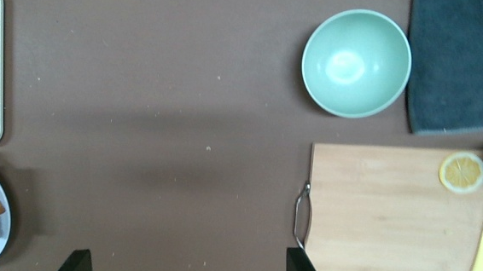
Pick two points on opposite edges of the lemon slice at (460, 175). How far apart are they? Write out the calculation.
True size ≈ 5.9 cm
Opposite edges: (460, 152), (460, 193)
Apparent size = 193 - 152 = 41 px
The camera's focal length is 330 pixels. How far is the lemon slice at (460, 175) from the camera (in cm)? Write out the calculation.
Distance = focal length × true size / apparent size = 330 × 5.9 / 41 = 47.5 cm
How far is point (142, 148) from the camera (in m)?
0.518
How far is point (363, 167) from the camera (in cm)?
47.6
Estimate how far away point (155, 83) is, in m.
0.499
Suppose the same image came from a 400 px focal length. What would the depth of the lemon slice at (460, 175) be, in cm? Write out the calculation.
Distance = focal length × true size / apparent size = 400 × 5.9 / 41 = 57.6 cm
